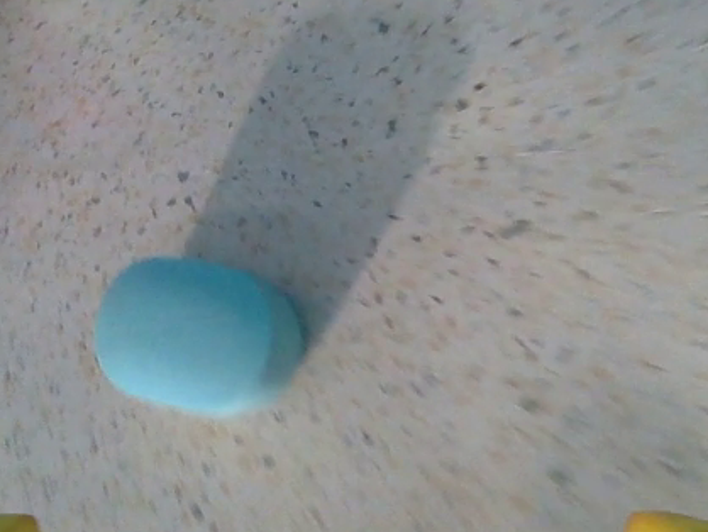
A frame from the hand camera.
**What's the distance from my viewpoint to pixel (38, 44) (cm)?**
About 26.0 cm

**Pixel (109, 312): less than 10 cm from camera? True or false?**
False

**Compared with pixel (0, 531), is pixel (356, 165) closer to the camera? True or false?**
False

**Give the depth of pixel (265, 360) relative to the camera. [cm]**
About 16.5 cm

